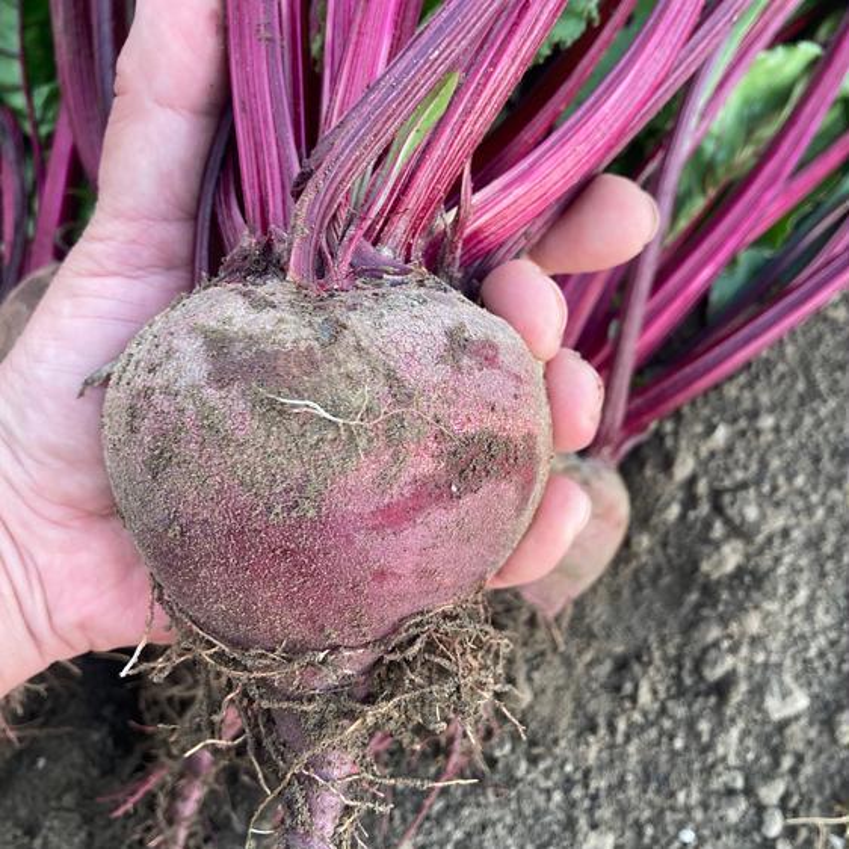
- Any idea how wide the beet at <325, 455> is? Tell me briefly.
- Somewhere near 3.6 inches.
- Work out how far the beet at <325, 455> is from the camera's viewpoint. Answer in a sentence.
- Its depth is about 10.9 inches.
- Distance of the pink beet stalk at <650, 266> from the lens? Answer in a sentence.
- It's roughly 14.8 inches from the lens.
